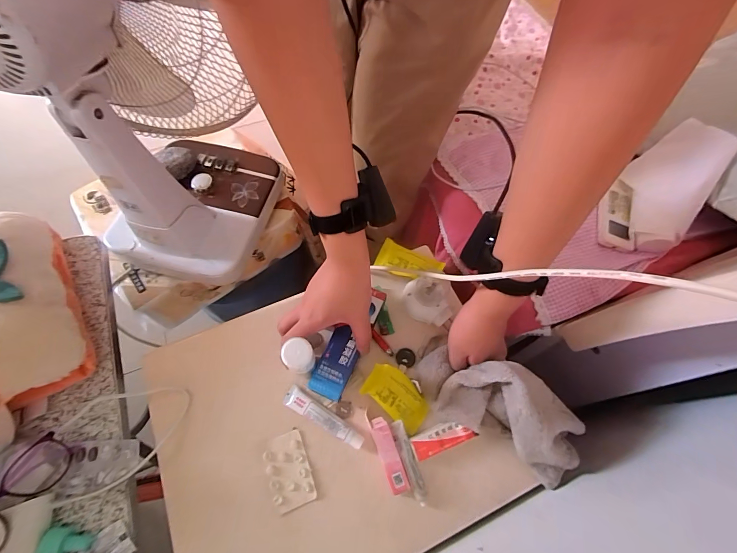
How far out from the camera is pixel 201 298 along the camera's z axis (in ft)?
2.242

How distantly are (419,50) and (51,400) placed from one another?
2.069 ft

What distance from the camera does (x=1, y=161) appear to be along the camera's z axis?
44.97 inches

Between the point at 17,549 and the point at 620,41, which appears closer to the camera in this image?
the point at 620,41

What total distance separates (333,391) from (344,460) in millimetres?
86

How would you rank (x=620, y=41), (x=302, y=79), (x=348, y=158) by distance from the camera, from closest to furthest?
(x=620, y=41)
(x=302, y=79)
(x=348, y=158)

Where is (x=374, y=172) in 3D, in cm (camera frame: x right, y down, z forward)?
(0.7, -12.2, 39.6)

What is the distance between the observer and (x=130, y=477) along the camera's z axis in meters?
0.408

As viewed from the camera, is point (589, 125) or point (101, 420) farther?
point (101, 420)

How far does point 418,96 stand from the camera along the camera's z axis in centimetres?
44.0

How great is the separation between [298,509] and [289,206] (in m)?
0.517

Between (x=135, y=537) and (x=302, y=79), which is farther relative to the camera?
(x=135, y=537)

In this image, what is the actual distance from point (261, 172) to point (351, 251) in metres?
0.374

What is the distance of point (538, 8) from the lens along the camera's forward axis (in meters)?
0.807

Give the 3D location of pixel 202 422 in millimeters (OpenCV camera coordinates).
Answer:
(-221, 195, 453)

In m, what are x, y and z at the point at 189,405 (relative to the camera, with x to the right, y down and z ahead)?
(-0.240, 0.173, 0.455)

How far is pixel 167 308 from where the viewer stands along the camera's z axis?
24.76 inches

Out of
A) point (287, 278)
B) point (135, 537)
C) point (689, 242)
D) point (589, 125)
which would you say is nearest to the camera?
point (589, 125)

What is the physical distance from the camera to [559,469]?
0.412m

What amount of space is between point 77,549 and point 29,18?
1.686 ft

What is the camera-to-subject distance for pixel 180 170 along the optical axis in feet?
2.048

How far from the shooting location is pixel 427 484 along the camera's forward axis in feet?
1.362

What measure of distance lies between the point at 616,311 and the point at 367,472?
0.362 m
